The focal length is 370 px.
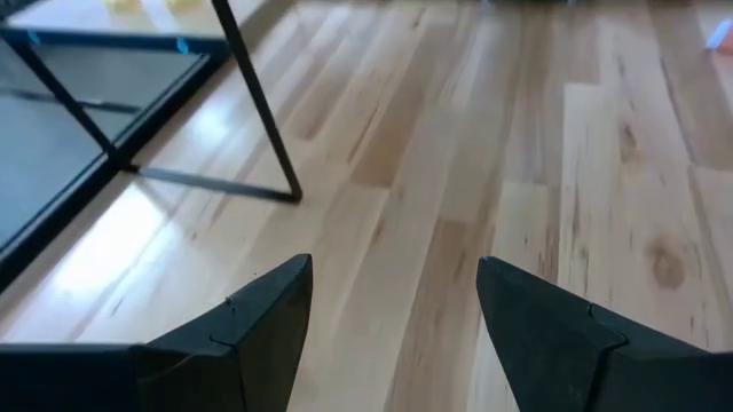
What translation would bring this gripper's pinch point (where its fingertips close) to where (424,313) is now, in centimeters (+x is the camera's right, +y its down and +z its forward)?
(2.6, 4.8, 13.0)

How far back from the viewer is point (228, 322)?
6.5cm

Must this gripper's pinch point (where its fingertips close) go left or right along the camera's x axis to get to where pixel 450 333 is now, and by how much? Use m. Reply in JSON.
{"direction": "right", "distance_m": 0.041}

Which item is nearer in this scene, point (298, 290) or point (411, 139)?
point (298, 290)

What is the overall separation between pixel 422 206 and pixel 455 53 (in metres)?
0.230

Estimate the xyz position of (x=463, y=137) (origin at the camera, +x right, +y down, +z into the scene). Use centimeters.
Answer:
(8.6, -6.5, 33.8)

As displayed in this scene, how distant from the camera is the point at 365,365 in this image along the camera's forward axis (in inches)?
8.84

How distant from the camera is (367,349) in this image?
0.756 feet

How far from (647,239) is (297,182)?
259 millimetres

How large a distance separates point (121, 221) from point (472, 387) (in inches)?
12.36

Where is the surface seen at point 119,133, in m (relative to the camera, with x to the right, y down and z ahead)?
(-0.252, -0.077, 0.372)

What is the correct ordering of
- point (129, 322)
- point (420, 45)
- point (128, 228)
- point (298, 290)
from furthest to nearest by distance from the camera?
point (420, 45) → point (128, 228) → point (129, 322) → point (298, 290)

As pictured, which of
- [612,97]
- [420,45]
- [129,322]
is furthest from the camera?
[420,45]

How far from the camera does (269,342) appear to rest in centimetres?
7.0

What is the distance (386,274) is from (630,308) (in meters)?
0.153

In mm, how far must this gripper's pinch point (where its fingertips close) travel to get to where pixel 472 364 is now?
139

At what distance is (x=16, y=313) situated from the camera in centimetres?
27.9

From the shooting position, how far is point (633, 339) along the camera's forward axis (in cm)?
6.1

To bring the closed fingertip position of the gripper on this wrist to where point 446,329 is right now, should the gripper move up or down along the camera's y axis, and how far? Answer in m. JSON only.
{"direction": "down", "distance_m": 0.056}

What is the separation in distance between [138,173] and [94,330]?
0.533 feet

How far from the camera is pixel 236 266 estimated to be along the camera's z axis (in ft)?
0.924

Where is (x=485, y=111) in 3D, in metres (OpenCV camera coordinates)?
(0.112, -0.094, 0.357)

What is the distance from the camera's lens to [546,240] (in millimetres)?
262

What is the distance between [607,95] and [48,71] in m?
0.483

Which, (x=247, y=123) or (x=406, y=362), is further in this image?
(x=247, y=123)

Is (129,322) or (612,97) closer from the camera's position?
(129,322)

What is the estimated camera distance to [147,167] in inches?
14.47
